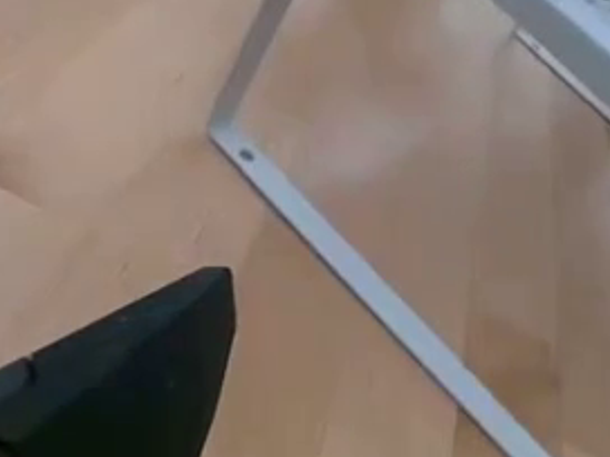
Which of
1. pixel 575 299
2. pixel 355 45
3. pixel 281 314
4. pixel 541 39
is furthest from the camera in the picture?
pixel 355 45

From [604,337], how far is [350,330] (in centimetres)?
13.6

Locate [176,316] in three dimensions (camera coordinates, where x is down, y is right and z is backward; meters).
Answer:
(0.010, -0.015, -0.091)

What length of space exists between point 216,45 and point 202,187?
9.3cm

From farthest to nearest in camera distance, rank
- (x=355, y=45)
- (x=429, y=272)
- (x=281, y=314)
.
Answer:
(x=355, y=45) > (x=429, y=272) > (x=281, y=314)

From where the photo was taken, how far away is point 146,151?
28.2 centimetres

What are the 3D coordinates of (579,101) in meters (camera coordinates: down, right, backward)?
(-0.088, 0.191, -0.481)

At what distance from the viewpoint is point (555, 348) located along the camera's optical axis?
0.307m

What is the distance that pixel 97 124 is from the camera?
0.281 metres

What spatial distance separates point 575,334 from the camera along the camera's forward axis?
0.318 m

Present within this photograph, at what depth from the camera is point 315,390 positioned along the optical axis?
0.803 feet

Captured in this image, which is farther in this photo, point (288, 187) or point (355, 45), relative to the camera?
point (355, 45)

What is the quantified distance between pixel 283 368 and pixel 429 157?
0.514 feet

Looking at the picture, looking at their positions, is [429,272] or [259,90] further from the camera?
[259,90]

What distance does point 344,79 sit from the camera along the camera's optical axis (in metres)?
0.372

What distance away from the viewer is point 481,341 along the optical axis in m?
0.291

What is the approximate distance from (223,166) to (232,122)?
2.4cm

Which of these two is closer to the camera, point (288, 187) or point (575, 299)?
point (288, 187)

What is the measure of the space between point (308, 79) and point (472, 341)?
0.152m

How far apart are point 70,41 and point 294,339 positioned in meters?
0.153

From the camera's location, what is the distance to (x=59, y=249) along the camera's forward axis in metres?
0.240

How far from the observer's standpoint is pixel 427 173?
0.351 m

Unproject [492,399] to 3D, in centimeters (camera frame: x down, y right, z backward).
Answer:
(6.5, 7.1, -27.2)
